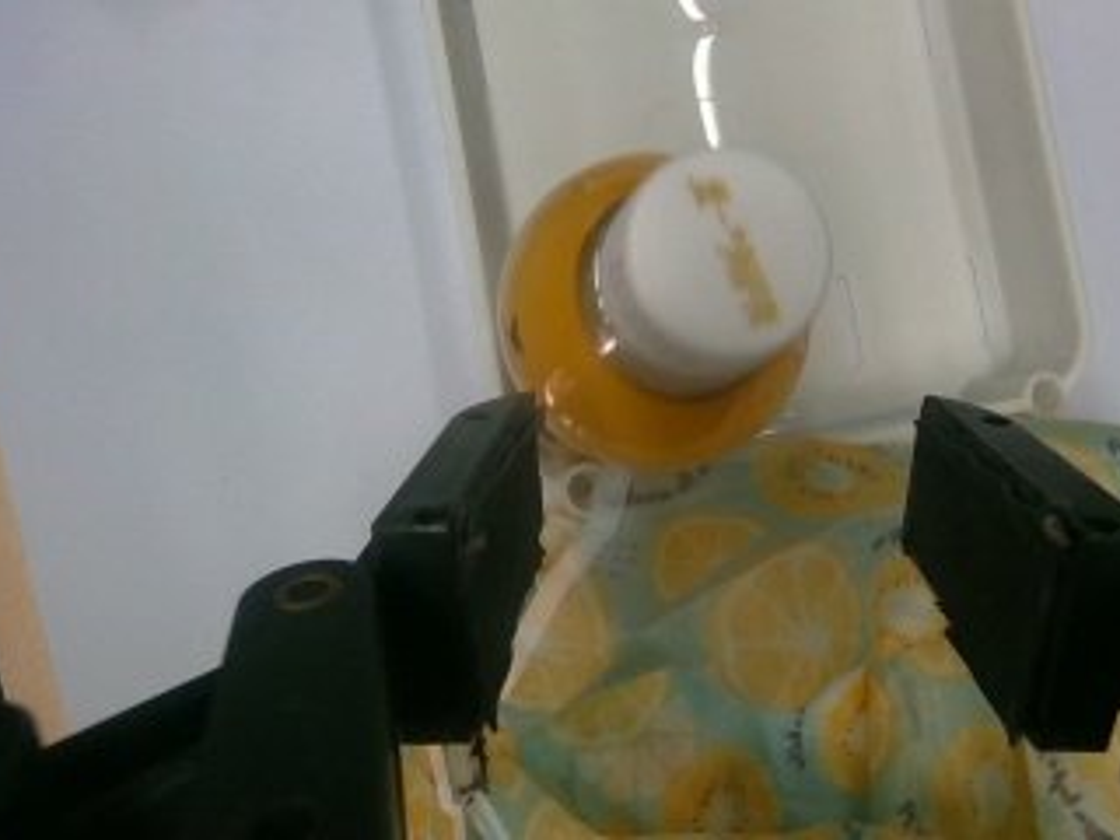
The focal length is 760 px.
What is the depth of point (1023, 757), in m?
0.26
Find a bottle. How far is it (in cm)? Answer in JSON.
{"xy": [670, 260], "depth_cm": 9.8}
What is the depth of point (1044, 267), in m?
0.27
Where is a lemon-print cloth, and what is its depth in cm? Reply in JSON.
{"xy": [747, 701], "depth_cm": 18.0}
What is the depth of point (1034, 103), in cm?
26.4
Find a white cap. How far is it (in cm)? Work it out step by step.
Pixel: (715, 250)
Edges: (625, 370), (789, 179)
Span in pixels = √((789 − 625)² + (370 − 179)²) = 252 px
Real span ≈ 3.6 cm
Distance = focal length × real span ÷ span in pixels = 760 × 3.6 ÷ 252 = 10.9 cm
